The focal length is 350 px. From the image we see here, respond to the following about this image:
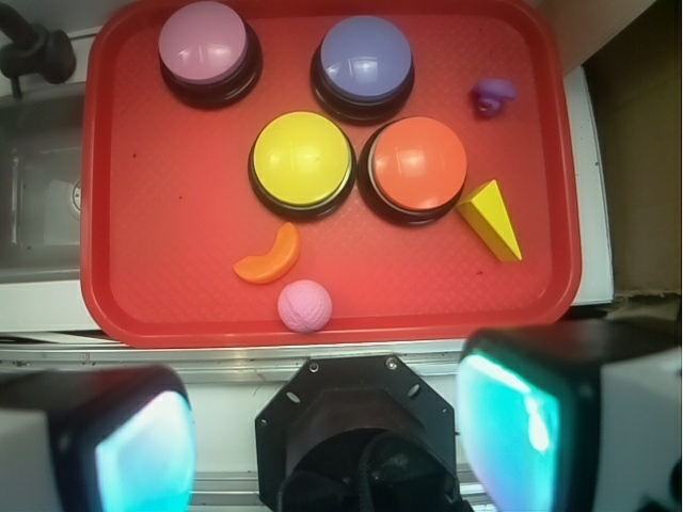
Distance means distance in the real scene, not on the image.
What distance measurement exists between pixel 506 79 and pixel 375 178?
16.9 cm

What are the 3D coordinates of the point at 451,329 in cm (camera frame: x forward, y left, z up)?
(28.1, -10.3, -5.5)

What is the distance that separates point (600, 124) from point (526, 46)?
10.1 cm

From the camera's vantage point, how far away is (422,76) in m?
0.30

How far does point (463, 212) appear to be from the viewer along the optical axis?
290mm

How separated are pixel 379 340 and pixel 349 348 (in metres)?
0.03

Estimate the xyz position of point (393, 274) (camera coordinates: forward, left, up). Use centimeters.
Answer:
(29.3, -5.7, -1.1)

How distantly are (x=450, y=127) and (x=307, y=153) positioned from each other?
135 millimetres

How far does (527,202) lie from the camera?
30.1cm

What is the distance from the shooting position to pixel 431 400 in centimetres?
26.8

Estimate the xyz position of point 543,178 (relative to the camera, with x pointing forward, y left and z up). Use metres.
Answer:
(0.303, -0.195, 0.073)

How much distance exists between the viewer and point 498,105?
0.29 m

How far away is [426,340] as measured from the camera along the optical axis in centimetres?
28.1

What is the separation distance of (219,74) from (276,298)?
18.5 centimetres

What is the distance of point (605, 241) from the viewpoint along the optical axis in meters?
0.31

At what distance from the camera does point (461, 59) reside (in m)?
0.31

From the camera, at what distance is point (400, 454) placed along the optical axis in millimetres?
194

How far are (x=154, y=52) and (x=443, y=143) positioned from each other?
26.2 centimetres
